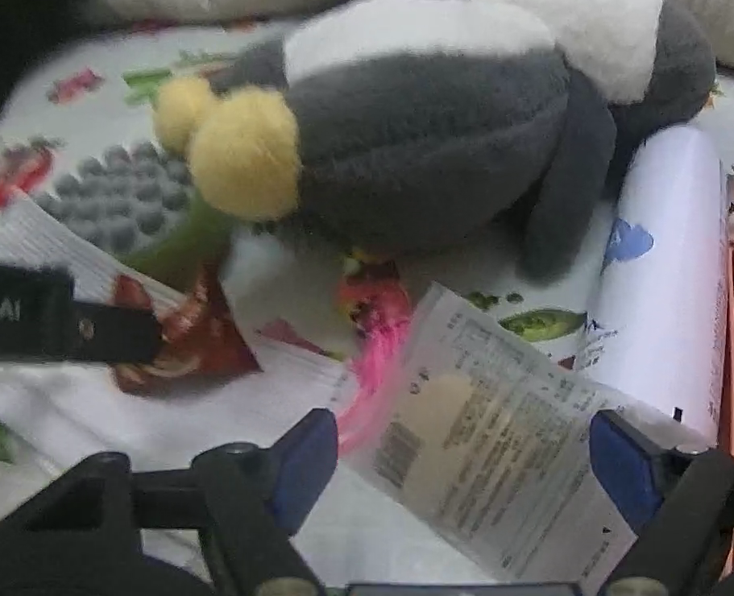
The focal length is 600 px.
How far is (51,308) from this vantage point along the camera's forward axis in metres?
0.145

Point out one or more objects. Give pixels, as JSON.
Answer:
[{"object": "clear printed packet", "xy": [495, 433]}]

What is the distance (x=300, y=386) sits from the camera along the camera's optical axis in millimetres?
256

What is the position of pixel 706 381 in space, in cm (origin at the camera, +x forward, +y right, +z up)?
(18.9, 12.0, -3.1)

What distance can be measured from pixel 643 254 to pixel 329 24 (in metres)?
0.192

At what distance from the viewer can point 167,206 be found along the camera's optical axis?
0.911ft

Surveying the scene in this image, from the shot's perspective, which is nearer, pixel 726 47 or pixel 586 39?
pixel 586 39

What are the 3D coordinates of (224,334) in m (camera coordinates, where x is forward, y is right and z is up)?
(0.253, -0.062, -0.016)

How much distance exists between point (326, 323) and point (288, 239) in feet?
0.207

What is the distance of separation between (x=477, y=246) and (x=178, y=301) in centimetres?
15.5

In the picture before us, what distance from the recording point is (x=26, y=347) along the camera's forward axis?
0.456ft

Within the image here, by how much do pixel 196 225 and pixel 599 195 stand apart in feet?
0.677

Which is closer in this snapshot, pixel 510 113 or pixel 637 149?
pixel 510 113

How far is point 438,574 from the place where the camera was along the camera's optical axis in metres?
0.199

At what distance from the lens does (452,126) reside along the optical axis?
8.83 inches

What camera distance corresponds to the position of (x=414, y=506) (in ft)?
0.722

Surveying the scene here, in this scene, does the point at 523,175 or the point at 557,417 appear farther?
the point at 523,175

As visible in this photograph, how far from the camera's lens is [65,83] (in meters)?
0.477
